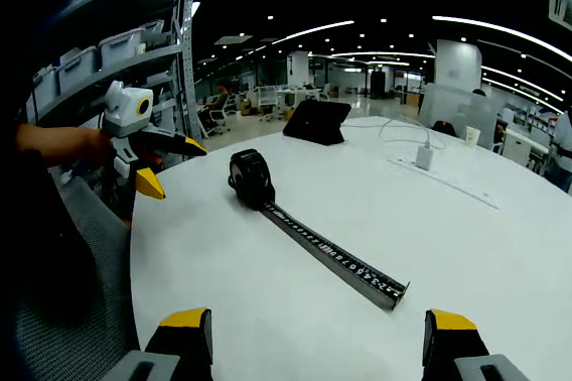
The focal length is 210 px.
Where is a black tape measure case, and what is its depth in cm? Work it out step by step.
Position in the image: (253, 177)
Edge pixels: (241, 150), (257, 209)
Apparent size = √((257 − 241)² + (209 − 150)²) = 61 px
Physical size ≈ 9.6 cm
Distance from the camera = focal length × physical size ÷ apparent size = 210 × 9.6 ÷ 61 = 33.0 cm
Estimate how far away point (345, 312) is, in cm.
18.3
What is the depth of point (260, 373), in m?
0.130
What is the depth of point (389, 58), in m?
4.636
